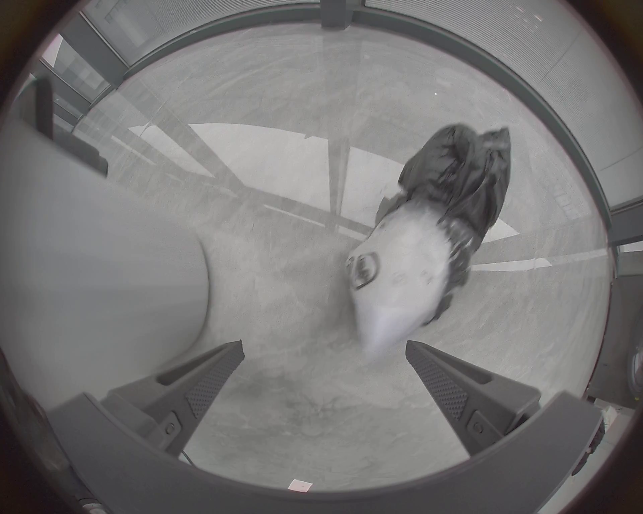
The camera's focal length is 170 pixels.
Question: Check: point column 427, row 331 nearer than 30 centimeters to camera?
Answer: Yes.

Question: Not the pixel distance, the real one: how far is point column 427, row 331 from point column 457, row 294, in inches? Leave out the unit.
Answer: 2.2

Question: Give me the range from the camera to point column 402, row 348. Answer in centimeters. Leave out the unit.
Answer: 16.8

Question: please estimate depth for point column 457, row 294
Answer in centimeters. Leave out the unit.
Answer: 17.0

